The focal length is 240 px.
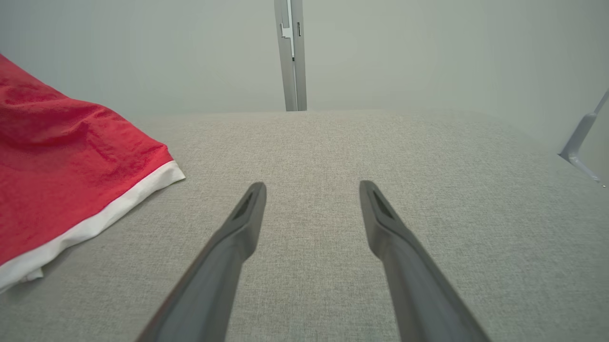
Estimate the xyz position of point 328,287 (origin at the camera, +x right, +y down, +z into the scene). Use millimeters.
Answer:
(20, 92, 184)

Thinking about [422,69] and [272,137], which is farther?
[422,69]

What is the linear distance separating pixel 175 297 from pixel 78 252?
0.808 ft

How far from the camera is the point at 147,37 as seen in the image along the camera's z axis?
0.70 m

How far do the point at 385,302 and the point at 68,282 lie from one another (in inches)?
10.51

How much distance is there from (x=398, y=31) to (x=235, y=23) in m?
0.47

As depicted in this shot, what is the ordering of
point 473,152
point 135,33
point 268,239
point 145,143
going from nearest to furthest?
point 268,239 → point 145,143 → point 473,152 → point 135,33

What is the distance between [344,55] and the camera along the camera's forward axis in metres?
0.71

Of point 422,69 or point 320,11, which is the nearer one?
point 320,11

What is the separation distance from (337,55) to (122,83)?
0.72 m

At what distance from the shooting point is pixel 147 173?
265mm

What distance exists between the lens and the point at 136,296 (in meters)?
0.18

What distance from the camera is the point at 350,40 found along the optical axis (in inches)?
26.91

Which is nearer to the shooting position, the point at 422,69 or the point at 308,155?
the point at 308,155

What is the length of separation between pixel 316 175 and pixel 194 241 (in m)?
0.15

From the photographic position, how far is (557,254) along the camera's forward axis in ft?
0.64

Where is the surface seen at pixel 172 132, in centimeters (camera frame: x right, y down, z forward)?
(-22.9, -6.7, 41.0)

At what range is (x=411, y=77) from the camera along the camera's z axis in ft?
2.38

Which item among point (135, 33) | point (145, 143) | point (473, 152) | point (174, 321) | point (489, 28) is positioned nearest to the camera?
point (174, 321)

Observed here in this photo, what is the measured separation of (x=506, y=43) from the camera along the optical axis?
0.65 meters

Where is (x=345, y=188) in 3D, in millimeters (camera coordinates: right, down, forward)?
(47, 21, 264)

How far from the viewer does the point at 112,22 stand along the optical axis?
67.6 centimetres

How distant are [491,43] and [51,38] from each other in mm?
1355
